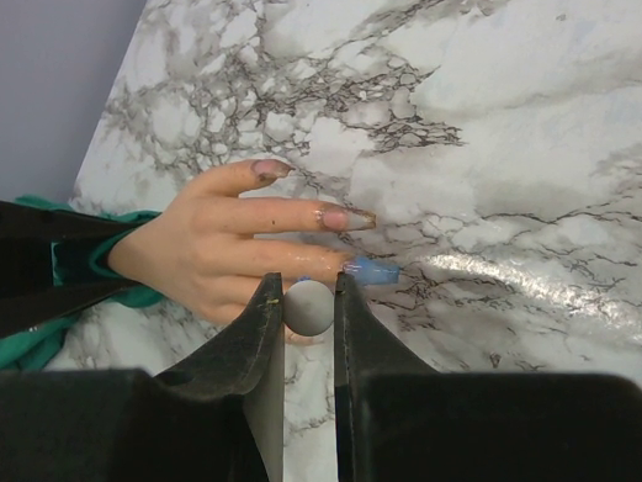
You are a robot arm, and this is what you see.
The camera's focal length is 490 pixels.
Which object lies further away from the lens, the spot at (35, 387) or the spot at (417, 234)? spot at (417, 234)
Which object lies further away from the lens, the spot at (394, 42) or the spot at (428, 305)? spot at (394, 42)
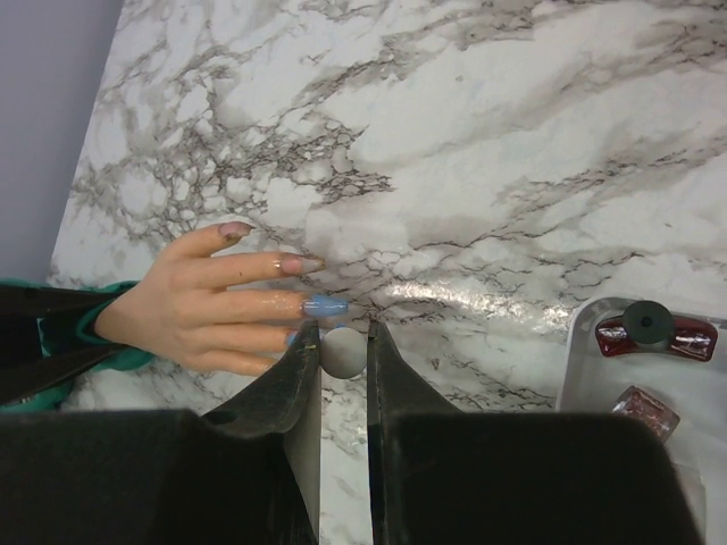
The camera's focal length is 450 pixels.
Which object lies further away from the lens, the spot at (674, 363) or the spot at (403, 99)? spot at (403, 99)
